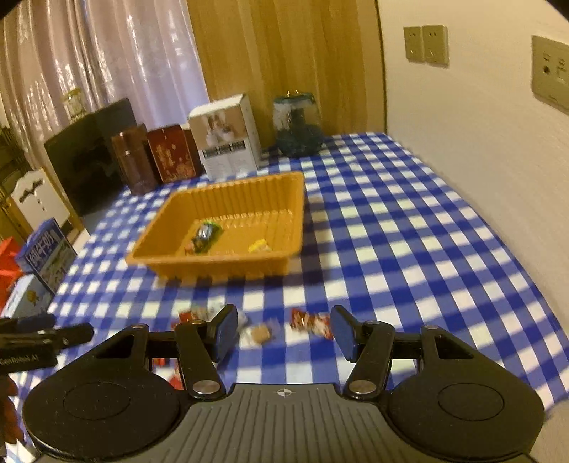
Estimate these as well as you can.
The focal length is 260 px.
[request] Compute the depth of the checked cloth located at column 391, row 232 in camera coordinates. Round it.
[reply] Somewhere near 40 cm.
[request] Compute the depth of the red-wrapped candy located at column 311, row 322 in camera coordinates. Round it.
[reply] Somewhere near 29 cm.
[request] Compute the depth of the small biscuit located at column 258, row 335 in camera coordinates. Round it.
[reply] Somewhere near 30 cm.
